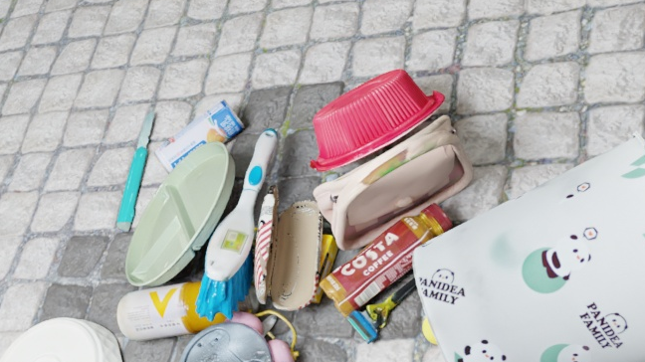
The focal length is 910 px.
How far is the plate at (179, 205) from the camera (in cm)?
125.2
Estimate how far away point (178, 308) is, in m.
1.164
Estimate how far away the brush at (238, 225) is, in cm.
118.3
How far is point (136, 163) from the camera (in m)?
1.401
